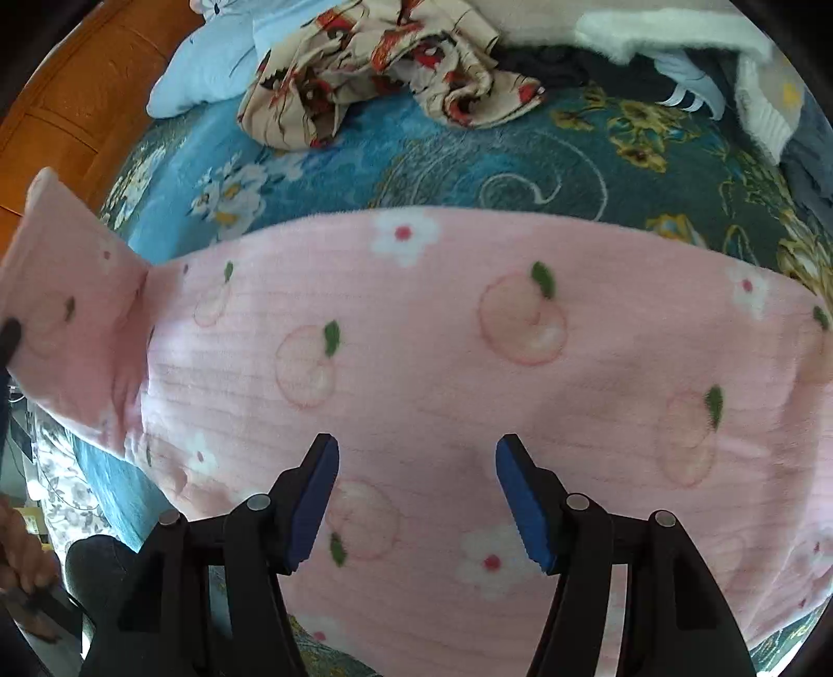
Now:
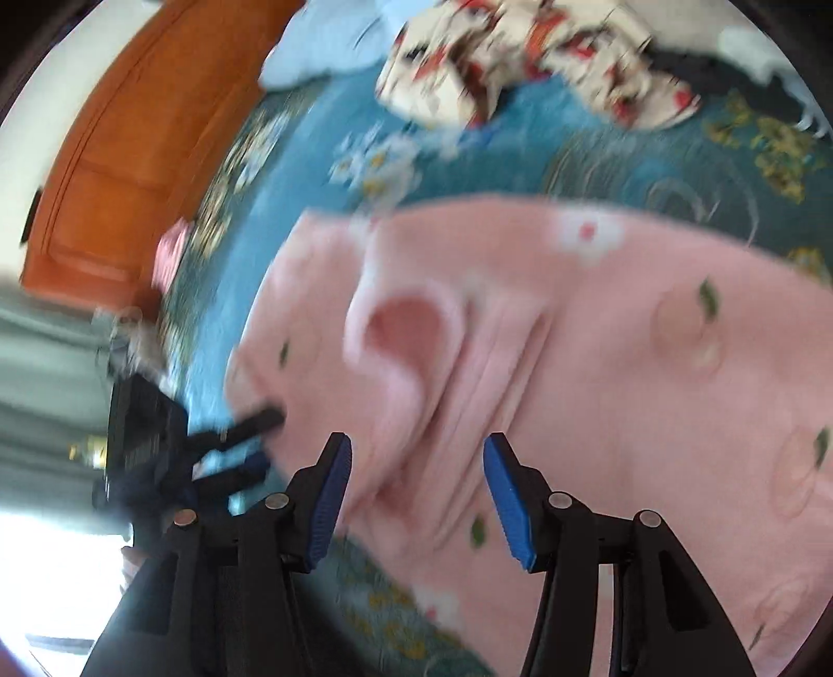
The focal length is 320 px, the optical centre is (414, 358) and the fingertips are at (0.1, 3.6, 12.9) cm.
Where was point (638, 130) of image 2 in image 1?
[476, 129]
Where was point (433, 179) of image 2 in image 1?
[275, 204]
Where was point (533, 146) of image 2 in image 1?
[370, 158]
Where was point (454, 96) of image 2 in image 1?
[300, 118]
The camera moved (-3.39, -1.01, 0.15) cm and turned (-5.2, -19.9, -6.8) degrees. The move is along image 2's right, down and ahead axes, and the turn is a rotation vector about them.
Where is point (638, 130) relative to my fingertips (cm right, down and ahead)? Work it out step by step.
Same point in image 1: (476, 129)
Lens distortion: too large to triangulate
Depth ≈ 13.7 cm
Right of the camera ≈ 15.5 cm
Down from the camera ≈ -15.8 cm
Offset = (right, down, depth) − fingertips = (15.5, -15.8, 13.7) − (0.1, 3.6, 12.9) = (15.4, -19.4, 0.8) cm
If I closed now, would that point be between the fingertips? no
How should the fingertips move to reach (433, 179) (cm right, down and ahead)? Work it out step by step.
Same point in image 1: (275, 204)
Lens distortion: too large to triangulate
Depth ≈ 24.2 cm
Right of the camera ≈ 1.6 cm
Down from the camera ≈ -15.3 cm
Offset = (right, down, depth) − fingertips = (1.6, -15.3, 24.2) − (0.1, 3.6, 12.9) = (1.5, -18.9, 11.3) cm
If I closed now, would that point be between the fingertips? no
